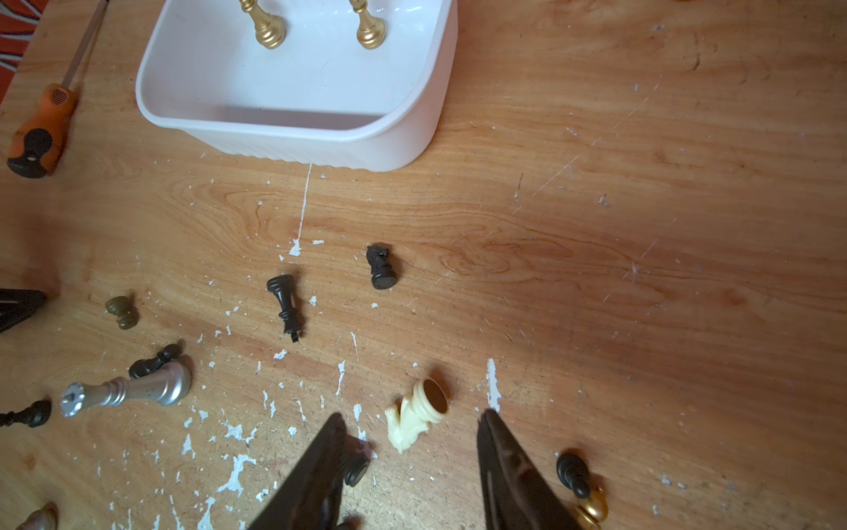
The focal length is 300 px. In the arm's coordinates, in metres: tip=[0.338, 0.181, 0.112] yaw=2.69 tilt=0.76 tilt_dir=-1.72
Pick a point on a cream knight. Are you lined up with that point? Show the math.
Cream knight: pixel (429, 399)
Where the gripper would land if lowered straight down: (458, 386)
Gap right in the picture ≈ -0.014 m
Gap up in the picture ≈ -0.005 m
Picture right, in the arm's axes = (cos(yaw), sin(yaw)) = (cos(2.69), sin(2.69)) = (-0.900, 0.436)
Picture up, in the arm's axes = (-sin(yaw), cos(yaw)) = (-0.436, -0.900)
Move = gap right × picture right + gap up × picture up = -0.014 × (-0.900, 0.436) + (-0.005) × (-0.436, -0.900) = (0.015, -0.002) m
New position = tip + move = (0.338, 0.181) + (0.015, -0.002) = (0.353, 0.179) m
Distance to move = √(0.015² + (-0.002)²) = 0.015 m
Lined up (within 0.02 m)? 0.015 < 0.02, so yes
